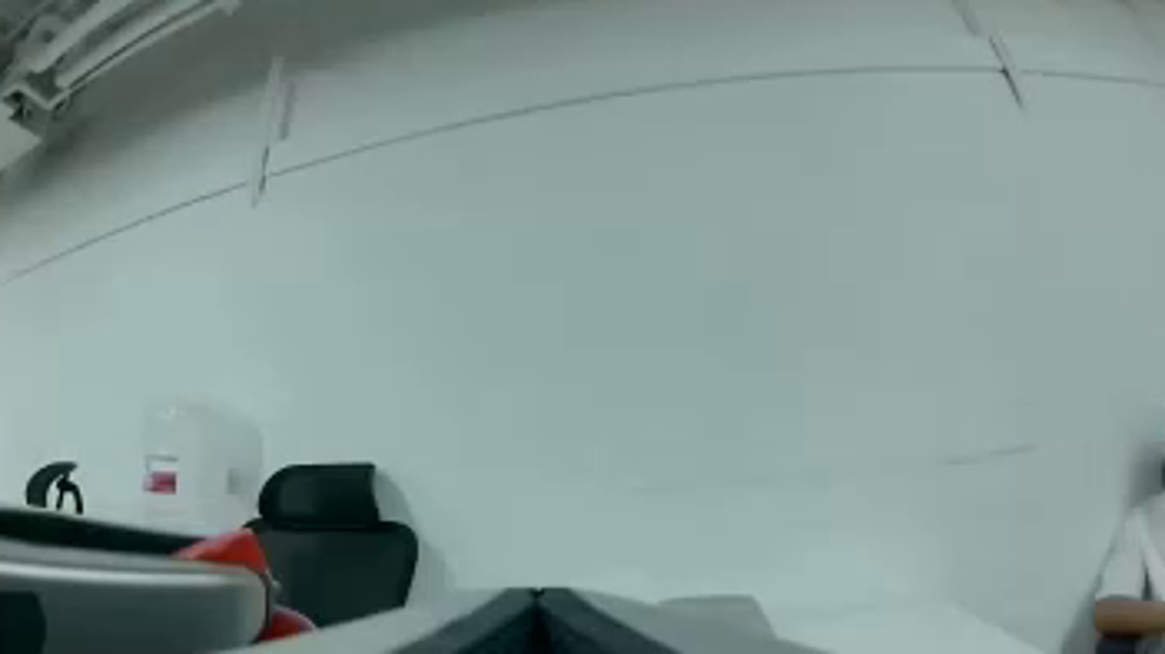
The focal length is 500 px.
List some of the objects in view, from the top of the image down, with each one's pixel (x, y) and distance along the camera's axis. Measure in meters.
white plastic container: [194, 479], 1.196 m
red cloth: [240, 549], 0.126 m
black office chair: [333, 559], 1.134 m

